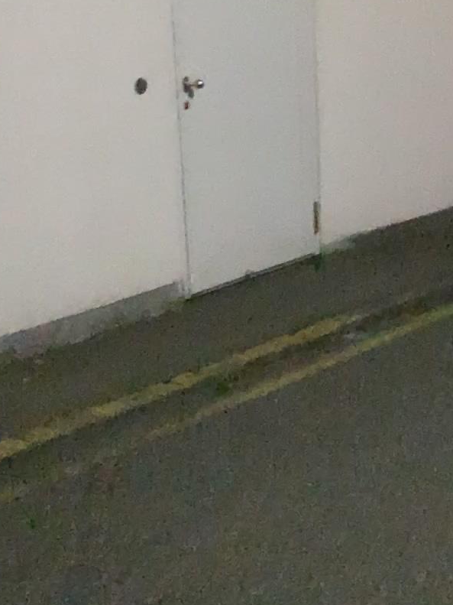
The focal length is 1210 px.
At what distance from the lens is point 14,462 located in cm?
430

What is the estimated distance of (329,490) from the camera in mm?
3900

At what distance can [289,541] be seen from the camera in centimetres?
354

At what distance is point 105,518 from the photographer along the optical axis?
12.4 ft

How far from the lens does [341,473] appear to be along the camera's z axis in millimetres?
4036
